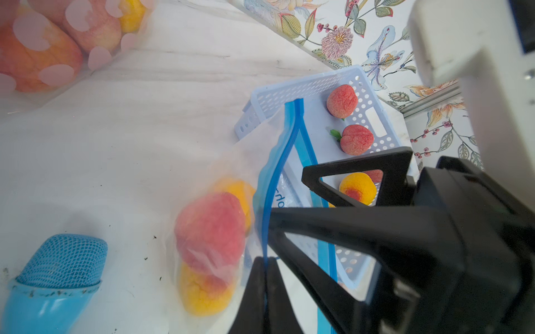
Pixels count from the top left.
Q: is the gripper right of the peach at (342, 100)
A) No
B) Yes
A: A
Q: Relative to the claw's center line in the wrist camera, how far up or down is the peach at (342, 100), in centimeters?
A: up 2.0 cm
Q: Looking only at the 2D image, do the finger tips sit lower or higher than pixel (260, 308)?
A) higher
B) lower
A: A
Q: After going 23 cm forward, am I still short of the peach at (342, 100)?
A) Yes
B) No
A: A
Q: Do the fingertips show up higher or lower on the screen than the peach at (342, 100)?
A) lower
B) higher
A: A
